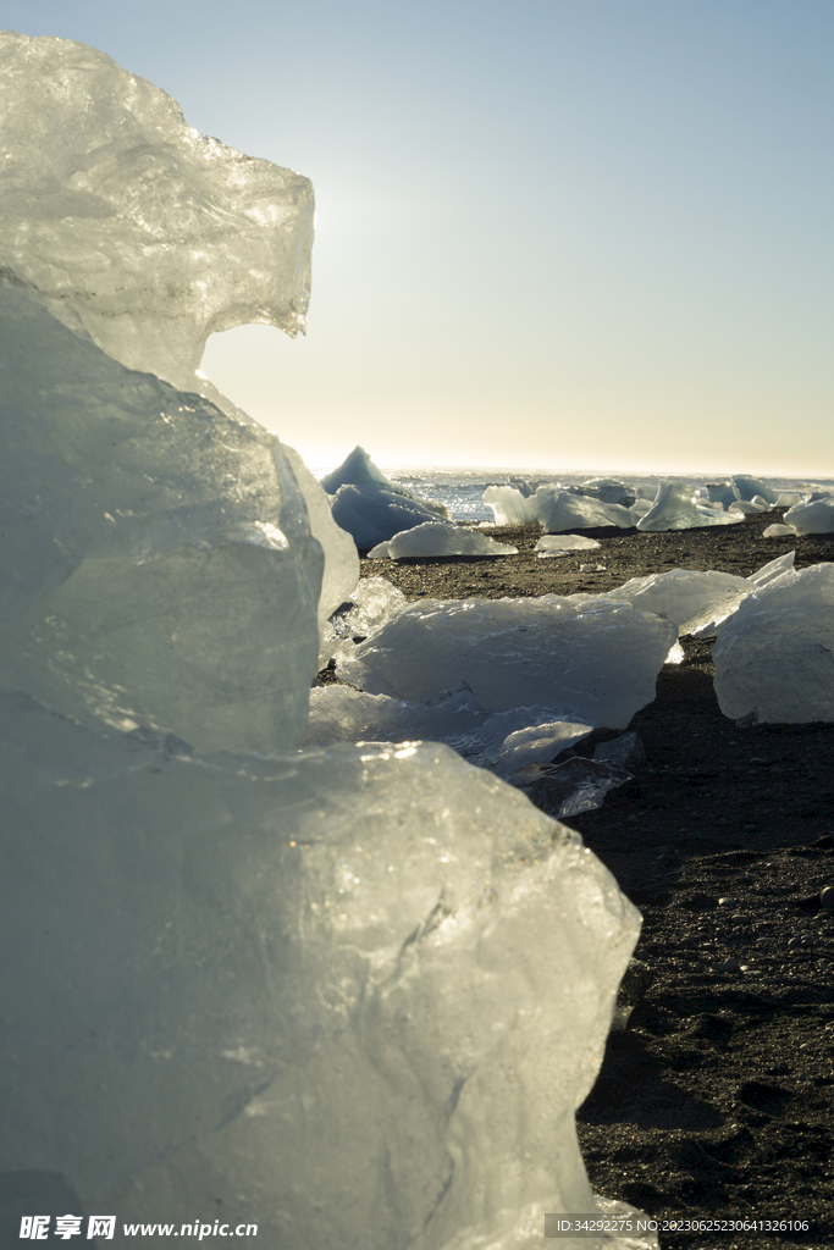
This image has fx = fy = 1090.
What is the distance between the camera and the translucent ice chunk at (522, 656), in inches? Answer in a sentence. The estimated depth of the translucent ice chunk at (522, 656) from the camera is 145.8 in.
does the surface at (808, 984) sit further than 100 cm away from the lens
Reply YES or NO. YES
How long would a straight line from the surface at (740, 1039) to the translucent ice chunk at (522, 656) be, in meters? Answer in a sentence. A string stretched from the surface at (740, 1039) to the translucent ice chunk at (522, 656) would measure 1.721 m.
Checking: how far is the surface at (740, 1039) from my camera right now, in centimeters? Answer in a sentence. Looking through the camera, the surface at (740, 1039) is about 216.6 cm away.
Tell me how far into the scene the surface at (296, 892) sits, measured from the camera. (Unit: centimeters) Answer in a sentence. The surface at (296, 892) is at a depth of 161.9 cm.
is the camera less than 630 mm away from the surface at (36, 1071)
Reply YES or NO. NO
